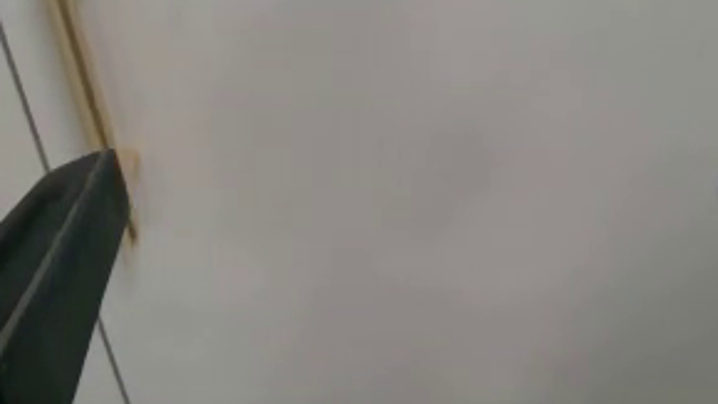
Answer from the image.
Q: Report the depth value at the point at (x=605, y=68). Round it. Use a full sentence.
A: In camera coordinates, the point at (x=605, y=68) has a depth of 33 cm.
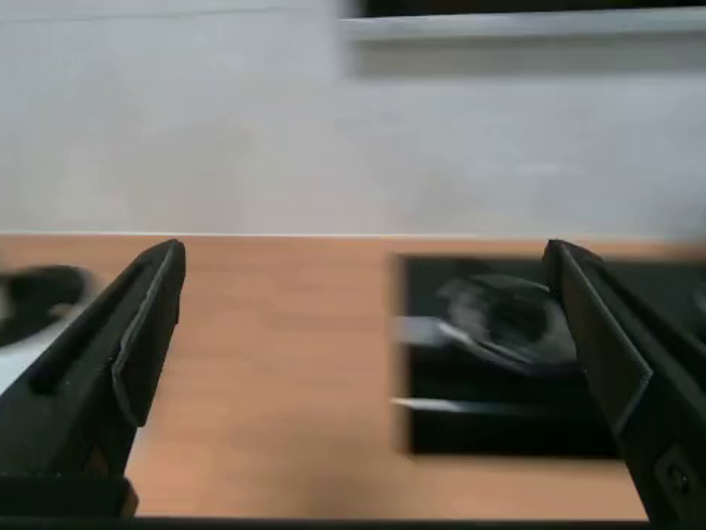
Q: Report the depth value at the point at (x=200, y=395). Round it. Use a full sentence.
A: In camera coordinates, the point at (x=200, y=395) has a depth of 59 cm.
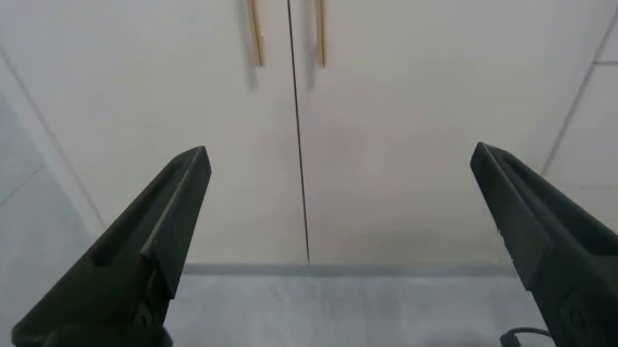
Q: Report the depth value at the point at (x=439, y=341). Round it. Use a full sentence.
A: In camera coordinates, the point at (x=439, y=341) has a depth of 75 cm.
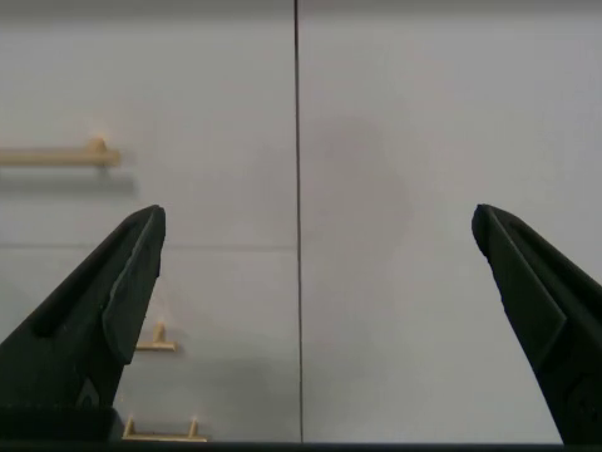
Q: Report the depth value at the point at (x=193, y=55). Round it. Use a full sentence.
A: In camera coordinates, the point at (x=193, y=55) has a depth of 26 cm.
